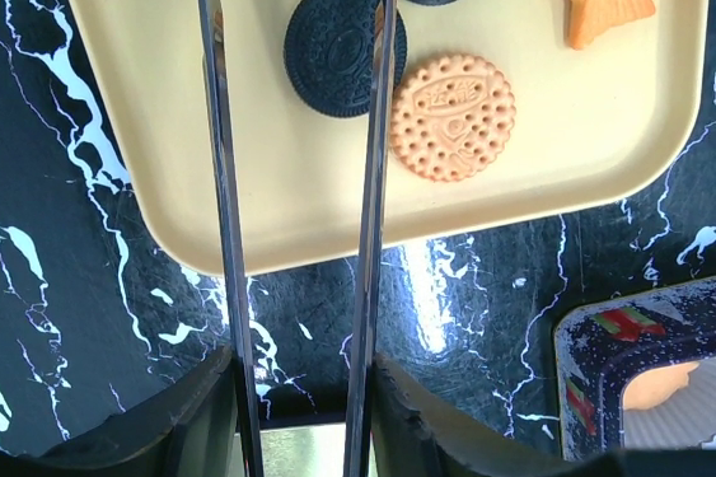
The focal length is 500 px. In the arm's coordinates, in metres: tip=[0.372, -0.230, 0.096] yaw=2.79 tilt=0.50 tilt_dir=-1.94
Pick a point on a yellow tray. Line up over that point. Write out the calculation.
Yellow tray: at (607, 111)
Spot straight below the gripper: (304, 274)
Error right in the picture ~ 0.120 m
Error up in the picture ~ 0.073 m
Picture right, in the arm's axes = (cos(yaw), sin(yaw)) = (cos(2.79), sin(2.79)) = (-0.939, 0.344)
Picture up, in the arm's axes = (-sin(yaw), cos(yaw)) = (-0.344, -0.939)
Move = error right * picture right + error up * picture up = 0.120 * (-0.939, 0.344) + 0.073 * (-0.344, -0.939) = (-0.138, -0.027) m
New position = tip + move = (0.372, -0.230) + (-0.138, -0.027) = (0.234, -0.257) m
Distance to move = sqrt((-0.138)**2 + (-0.027)**2) = 0.141 m
Lined up already (within 0.02 m)? 0.141 >= 0.02, so no
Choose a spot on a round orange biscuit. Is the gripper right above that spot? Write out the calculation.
Round orange biscuit: at (454, 107)
Spot straight below the gripper: (304, 274)
Error right in the picture ~ 0.056 m
Error up in the picture ~ 0.073 m
Picture right, in the arm's axes = (cos(yaw), sin(yaw)) = (cos(2.79), sin(2.79)) = (-0.939, 0.344)
Picture up, in the arm's axes = (-sin(yaw), cos(yaw)) = (-0.344, -0.939)
Move = error right * picture right + error up * picture up = 0.056 * (-0.939, 0.344) + 0.073 * (-0.344, -0.939) = (-0.078, -0.049) m
New position = tip + move = (0.372, -0.230) + (-0.078, -0.049) = (0.294, -0.279) m
Distance to move = sqrt((-0.078)**2 + (-0.049)**2) = 0.092 m
Lined up (within 0.02 m)? 0.092 >= 0.02, so no
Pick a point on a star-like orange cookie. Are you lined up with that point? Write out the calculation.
Star-like orange cookie: at (602, 9)
Spot straight below the gripper: (304, 274)
Error right in the picture ~ 0.105 m
Error up in the picture ~ 0.107 m
Picture right, in the arm's axes = (cos(yaw), sin(yaw)) = (cos(2.79), sin(2.79)) = (-0.939, 0.344)
Picture up, in the arm's axes = (-sin(yaw), cos(yaw)) = (-0.344, -0.939)
Move = error right * picture right + error up * picture up = 0.105 * (-0.939, 0.344) + 0.107 * (-0.344, -0.939) = (-0.135, -0.064) m
New position = tip + move = (0.372, -0.230) + (-0.135, -0.064) = (0.237, -0.294) m
Distance to move = sqrt((-0.135)**2 + (-0.064)**2) = 0.149 m
Lined up (within 0.02 m)? 0.149 >= 0.02, so no
